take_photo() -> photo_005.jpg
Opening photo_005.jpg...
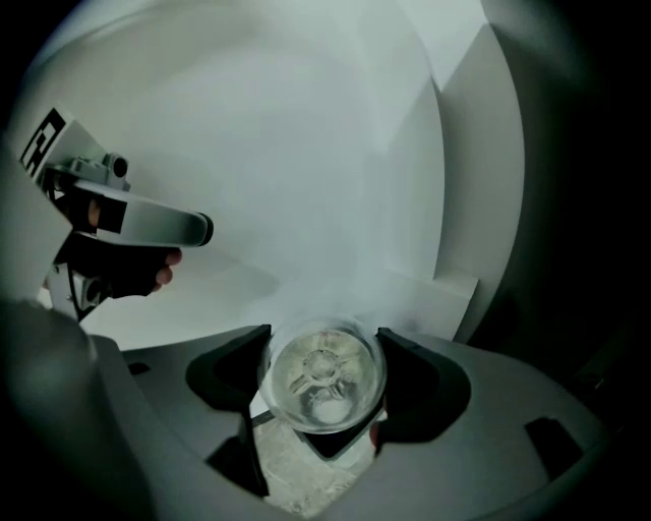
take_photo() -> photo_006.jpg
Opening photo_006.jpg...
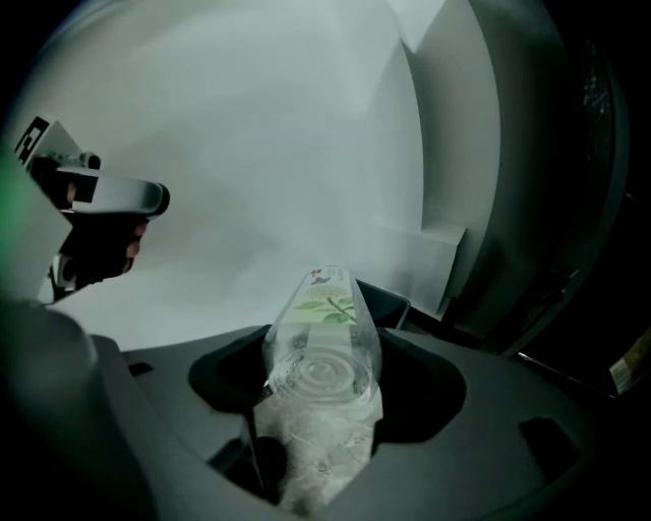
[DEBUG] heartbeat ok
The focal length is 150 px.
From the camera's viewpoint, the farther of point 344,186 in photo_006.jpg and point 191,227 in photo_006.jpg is point 344,186 in photo_006.jpg.
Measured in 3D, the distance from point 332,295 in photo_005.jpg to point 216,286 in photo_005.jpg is 0.246 metres.
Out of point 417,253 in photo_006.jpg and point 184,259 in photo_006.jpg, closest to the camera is point 184,259 in photo_006.jpg.
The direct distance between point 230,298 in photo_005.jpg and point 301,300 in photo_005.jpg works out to 0.141 metres.
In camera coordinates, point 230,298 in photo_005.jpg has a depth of 0.233 metres.
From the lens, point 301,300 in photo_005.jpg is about 0.316 metres away.
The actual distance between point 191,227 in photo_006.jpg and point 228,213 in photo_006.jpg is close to 0.067 metres.
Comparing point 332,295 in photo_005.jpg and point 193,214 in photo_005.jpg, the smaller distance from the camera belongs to point 193,214 in photo_005.jpg.
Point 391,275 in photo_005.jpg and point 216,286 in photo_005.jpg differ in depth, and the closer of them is point 216,286 in photo_005.jpg.
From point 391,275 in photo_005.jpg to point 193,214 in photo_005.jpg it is 0.461 metres.
